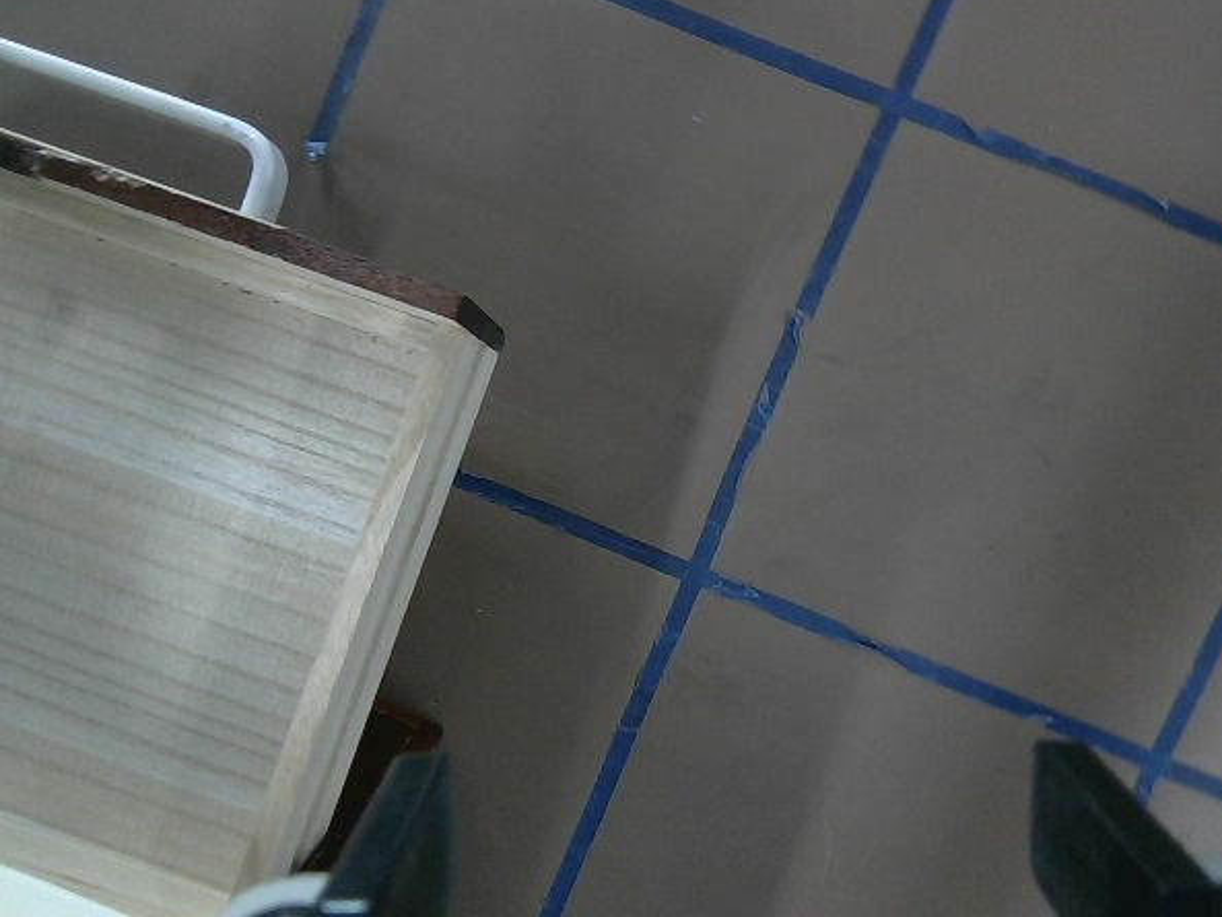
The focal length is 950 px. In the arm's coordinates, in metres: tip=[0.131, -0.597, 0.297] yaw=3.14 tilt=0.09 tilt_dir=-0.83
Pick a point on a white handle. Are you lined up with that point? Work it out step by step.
White handle: pixel (268, 184)
Going straight down, the gripper lands at: (729, 526)
Error right in the picture ≈ -0.156 m
Error up in the picture ≈ 0.139 m
Picture right, in the arm's axes = (cos(yaw), sin(yaw)) = (cos(3.14), sin(3.14)) = (-1.000, 0.002)
Picture up, in the arm's axes = (-sin(yaw), cos(yaw)) = (-0.002, -1.000)
Move = error right × picture right + error up × picture up = -0.156 × (-1.000, 0.002) + 0.139 × (-0.002, -1.000) = (0.156, -0.139) m
Goal = tip + move = (0.131, -0.597) + (0.156, -0.139) = (0.287, -0.736) m
Length of the move = √(0.156² + (-0.139)²) = 0.209 m
Lined up (within 0.02 m)? 0.209 ≥ 0.02, so no
